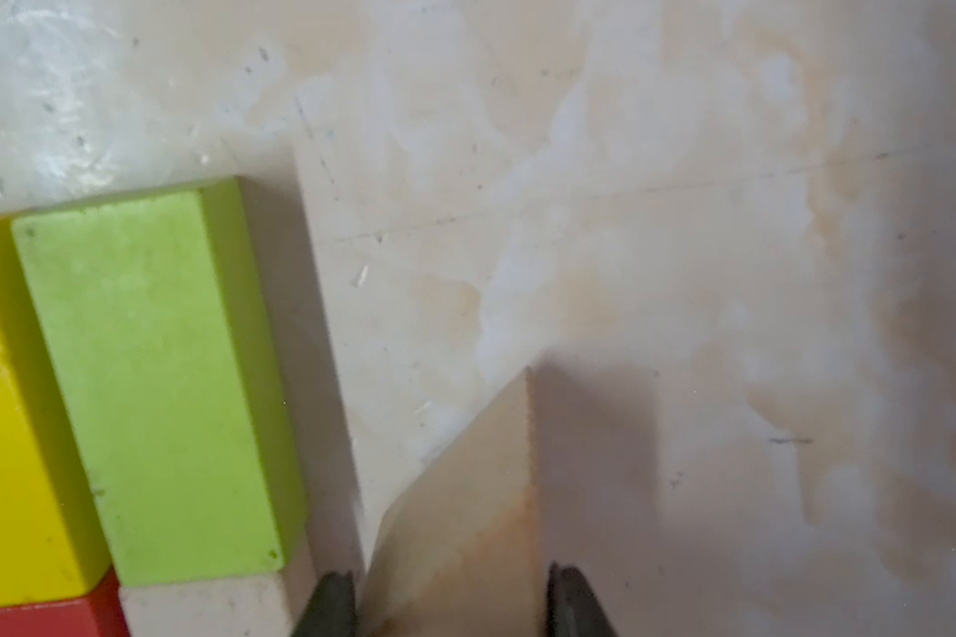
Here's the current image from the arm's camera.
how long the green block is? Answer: close to 0.062 metres
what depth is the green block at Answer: The depth is 0.096 metres.
